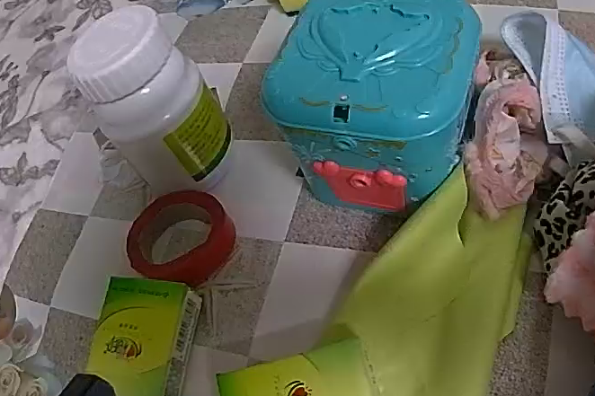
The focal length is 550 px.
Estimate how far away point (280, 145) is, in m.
0.307
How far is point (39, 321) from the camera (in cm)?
28.2
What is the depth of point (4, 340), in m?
0.282
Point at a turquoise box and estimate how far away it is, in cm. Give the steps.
Pixel: (372, 91)
Endpoints: (263, 77), (468, 111)
Apparent size = √((468 - 263)² + (111 - 77)²) = 208 px
Real size ≈ 8.1 cm
Depth = focal length · real size / apparent size = 550 · 8.1 / 208 = 21.4 cm
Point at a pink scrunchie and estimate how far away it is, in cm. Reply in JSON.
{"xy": [499, 153], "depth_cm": 23.5}
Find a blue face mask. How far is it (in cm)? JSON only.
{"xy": [566, 81], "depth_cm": 23.9}
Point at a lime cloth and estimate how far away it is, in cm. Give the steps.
Pixel: (439, 313)
Endpoints: (344, 300), (493, 355)
Apparent size = √((493 - 344)² + (355 - 300)²) = 159 px
Real size ≈ 6.8 cm
Depth = focal length · real size / apparent size = 550 · 6.8 / 159 = 23.5 cm
